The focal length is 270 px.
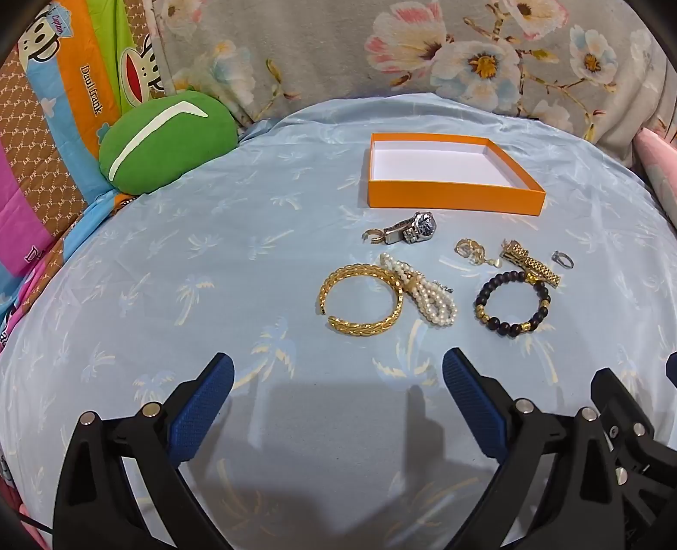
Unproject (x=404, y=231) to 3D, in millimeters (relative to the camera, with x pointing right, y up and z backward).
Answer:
(56, 37, -220)

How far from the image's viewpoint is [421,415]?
0.12 meters

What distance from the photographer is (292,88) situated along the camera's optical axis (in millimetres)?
505

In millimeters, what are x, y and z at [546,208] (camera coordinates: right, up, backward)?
(262, 83, -249)

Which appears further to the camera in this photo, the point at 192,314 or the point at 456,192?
the point at 456,192

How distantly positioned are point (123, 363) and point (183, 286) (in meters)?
0.09

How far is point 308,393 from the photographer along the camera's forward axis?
0.445ft

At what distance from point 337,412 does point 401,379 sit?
0.04 m

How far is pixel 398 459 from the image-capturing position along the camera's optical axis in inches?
4.06

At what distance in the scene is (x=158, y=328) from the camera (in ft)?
0.58

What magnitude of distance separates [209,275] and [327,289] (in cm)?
11.2

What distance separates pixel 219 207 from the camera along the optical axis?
0.32 m

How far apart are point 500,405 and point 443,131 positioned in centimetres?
49.5

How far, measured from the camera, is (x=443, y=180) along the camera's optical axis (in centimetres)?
31.2

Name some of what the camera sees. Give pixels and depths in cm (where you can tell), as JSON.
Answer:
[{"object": "bed sheet", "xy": [208, 263], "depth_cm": 23.3}, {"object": "pearl bracelet", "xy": [425, 293]}, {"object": "orange box", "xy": [453, 175], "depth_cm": 32.2}, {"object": "gold bangle", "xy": [361, 301]}]

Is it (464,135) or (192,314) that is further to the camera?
(464,135)

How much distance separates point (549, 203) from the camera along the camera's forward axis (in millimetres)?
257
